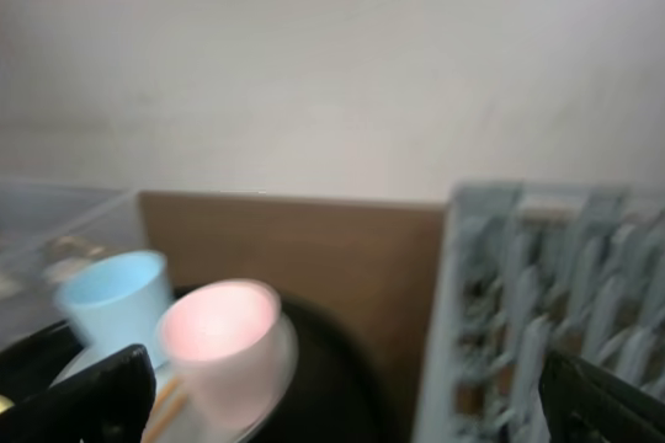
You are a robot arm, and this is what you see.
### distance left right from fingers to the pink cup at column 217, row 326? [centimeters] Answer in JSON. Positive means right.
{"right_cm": -9}

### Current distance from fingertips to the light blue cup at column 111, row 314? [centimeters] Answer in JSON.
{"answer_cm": 26}

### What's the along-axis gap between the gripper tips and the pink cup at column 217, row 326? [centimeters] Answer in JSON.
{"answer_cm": 17}

